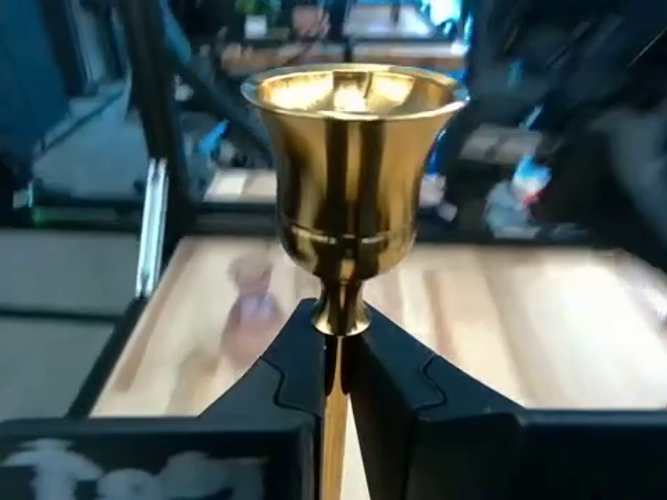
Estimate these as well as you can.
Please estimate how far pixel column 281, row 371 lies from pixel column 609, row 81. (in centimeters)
23.0 cm
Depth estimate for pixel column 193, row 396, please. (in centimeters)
38.4 cm
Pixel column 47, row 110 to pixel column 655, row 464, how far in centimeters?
373.2 cm
